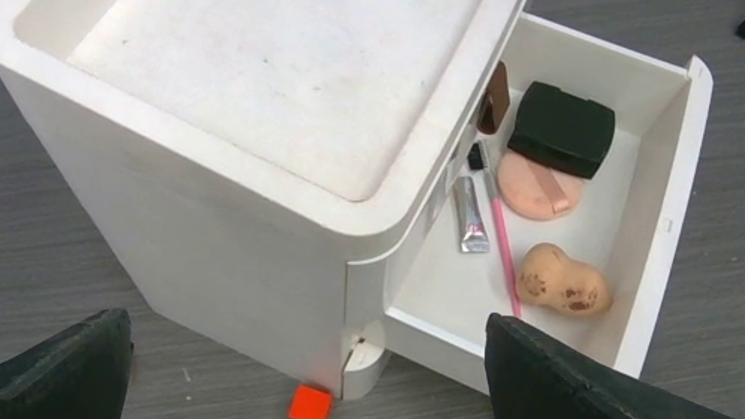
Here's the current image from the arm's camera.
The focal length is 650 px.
Which side of centre would the black compact appear on in a copy of this photo wrongly mirrored left-to-right once, left or right?
=> left
If the arm reached for the image centre instead of the black compact, which way would it need to shift to reach the black compact, left or right?
=> right
